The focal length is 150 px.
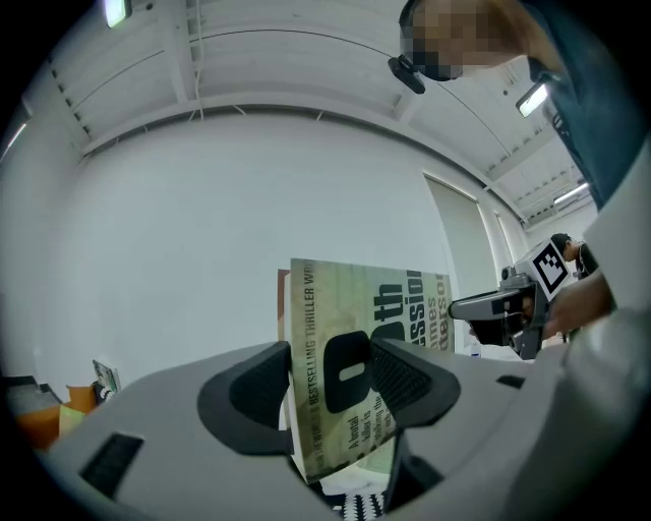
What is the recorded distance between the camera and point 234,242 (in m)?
0.614

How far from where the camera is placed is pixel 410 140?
4.061ft

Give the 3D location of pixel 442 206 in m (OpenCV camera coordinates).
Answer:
(1.166, -0.598, 1.309)

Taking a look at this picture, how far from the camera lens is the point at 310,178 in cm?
81.7

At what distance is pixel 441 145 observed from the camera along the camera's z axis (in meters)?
1.164

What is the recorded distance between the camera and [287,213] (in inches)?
28.28

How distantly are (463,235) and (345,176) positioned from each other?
1391 mm

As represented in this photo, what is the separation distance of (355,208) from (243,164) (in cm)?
71.4

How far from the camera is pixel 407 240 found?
855mm

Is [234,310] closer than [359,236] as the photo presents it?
Yes

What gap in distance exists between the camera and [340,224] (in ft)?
2.531

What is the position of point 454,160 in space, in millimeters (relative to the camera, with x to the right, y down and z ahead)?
(1436, -1198, 1269)

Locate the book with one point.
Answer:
(407, 304)

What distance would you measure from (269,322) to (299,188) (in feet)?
2.235

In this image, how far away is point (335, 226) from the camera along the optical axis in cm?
76.1

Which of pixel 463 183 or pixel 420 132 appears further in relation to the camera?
pixel 463 183

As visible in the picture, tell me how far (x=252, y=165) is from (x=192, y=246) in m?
0.565

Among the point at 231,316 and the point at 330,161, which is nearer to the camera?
the point at 231,316
